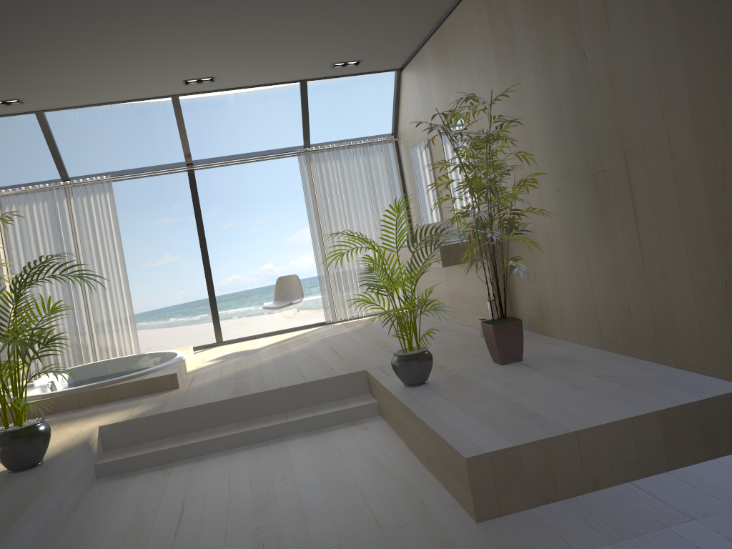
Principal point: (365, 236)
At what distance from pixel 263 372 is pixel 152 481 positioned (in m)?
1.54

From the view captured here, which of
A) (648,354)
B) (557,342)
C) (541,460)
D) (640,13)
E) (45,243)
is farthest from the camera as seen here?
(45,243)

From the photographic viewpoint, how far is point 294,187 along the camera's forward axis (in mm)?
17678

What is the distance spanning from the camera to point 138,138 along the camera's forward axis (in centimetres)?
1683

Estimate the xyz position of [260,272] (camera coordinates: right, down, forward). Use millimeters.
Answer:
(-2920, 1002, 17527)

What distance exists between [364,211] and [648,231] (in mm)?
4528

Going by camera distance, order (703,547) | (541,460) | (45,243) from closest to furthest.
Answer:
1. (703,547)
2. (541,460)
3. (45,243)

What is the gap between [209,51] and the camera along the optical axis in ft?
17.9

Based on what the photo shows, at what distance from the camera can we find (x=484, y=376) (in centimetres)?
379

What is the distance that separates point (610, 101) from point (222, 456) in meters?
3.12

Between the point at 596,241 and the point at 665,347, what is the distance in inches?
29.7

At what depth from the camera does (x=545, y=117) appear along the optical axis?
164 inches

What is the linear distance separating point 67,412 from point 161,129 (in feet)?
43.7

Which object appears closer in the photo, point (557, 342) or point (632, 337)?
point (632, 337)

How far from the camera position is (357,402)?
4352mm

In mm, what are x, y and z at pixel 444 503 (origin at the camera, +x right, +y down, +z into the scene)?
(344, 1164, 2757)

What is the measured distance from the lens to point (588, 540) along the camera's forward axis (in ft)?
7.40

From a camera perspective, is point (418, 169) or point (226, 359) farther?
point (418, 169)

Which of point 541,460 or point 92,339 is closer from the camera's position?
point 541,460

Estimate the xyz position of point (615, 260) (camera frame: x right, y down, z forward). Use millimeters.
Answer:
(1444, 139, 3657)

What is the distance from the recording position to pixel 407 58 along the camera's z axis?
6.74 metres

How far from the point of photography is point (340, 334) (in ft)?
21.6

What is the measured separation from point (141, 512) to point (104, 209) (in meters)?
4.44
